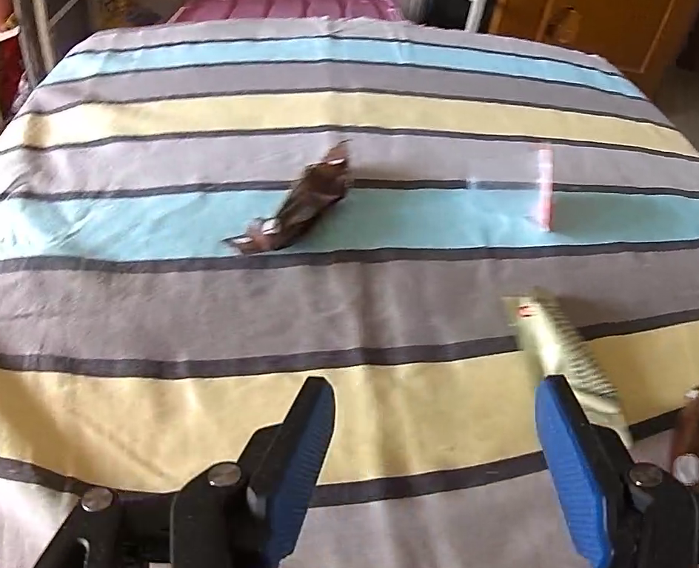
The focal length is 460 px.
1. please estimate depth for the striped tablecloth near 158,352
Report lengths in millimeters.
Depth: 171 millimeters.
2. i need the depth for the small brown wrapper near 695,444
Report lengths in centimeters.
Close to 13.9 centimeters.
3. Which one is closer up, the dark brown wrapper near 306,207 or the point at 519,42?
Going with the dark brown wrapper near 306,207.
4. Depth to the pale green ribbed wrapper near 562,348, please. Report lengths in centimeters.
That's 16.5 centimeters.
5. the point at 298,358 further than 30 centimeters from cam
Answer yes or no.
no
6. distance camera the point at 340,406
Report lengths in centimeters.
Looks like 16.2 centimeters.
